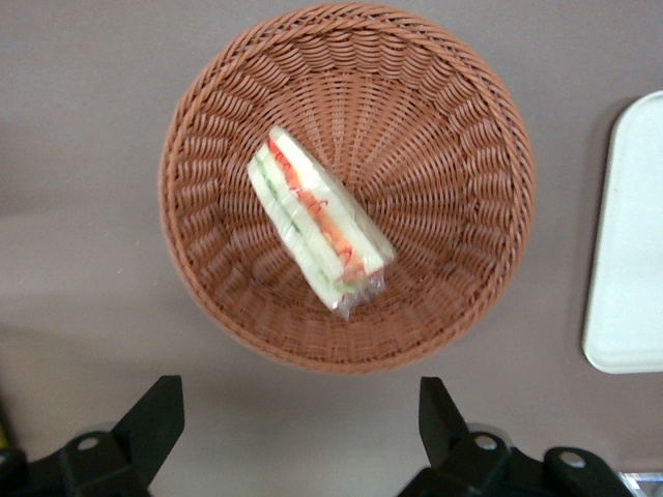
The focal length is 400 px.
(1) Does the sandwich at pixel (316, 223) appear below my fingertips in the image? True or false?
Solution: false
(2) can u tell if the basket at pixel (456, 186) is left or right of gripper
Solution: right
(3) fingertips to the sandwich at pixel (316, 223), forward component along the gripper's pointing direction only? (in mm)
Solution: 119
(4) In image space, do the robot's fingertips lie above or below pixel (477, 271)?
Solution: below
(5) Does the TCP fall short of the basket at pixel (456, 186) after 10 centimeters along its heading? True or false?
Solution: true
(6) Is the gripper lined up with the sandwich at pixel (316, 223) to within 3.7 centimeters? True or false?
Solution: false
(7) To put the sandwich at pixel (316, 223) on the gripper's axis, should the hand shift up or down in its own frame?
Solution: up
